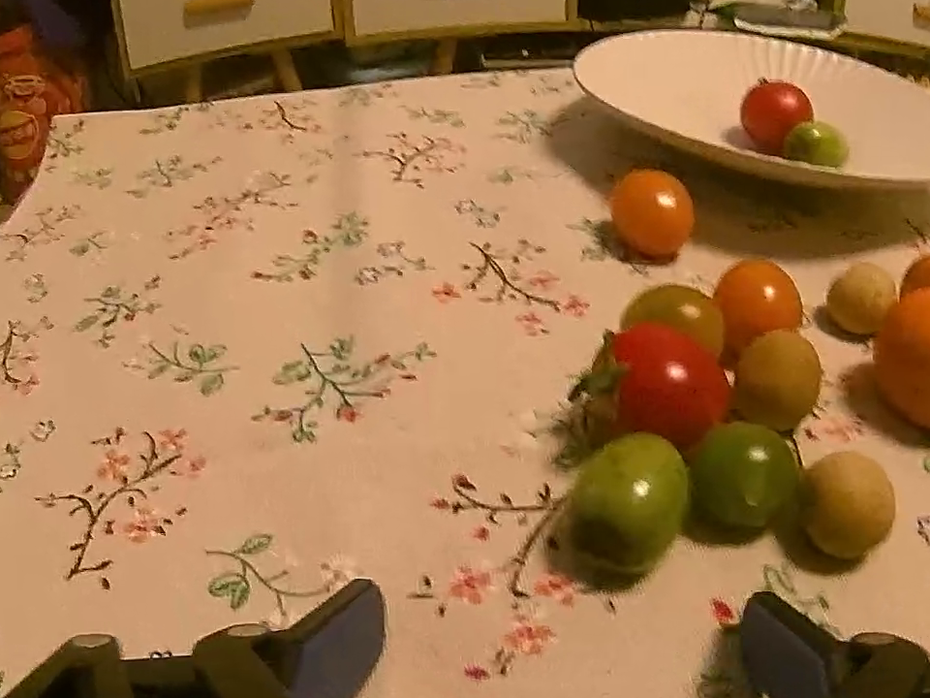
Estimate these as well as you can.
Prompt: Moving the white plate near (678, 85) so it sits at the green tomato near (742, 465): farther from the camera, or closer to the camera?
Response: Closer.

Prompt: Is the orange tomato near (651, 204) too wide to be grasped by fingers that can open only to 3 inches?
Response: No.

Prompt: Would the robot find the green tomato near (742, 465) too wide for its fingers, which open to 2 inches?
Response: No.

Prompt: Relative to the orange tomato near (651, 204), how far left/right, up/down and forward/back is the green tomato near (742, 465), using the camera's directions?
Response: Right: 0.4 inches / down: 3.7 inches / back: 3.6 inches.

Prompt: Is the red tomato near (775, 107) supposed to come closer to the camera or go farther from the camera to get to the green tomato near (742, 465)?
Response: Closer.

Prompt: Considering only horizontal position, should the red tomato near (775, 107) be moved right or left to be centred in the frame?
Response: Left.

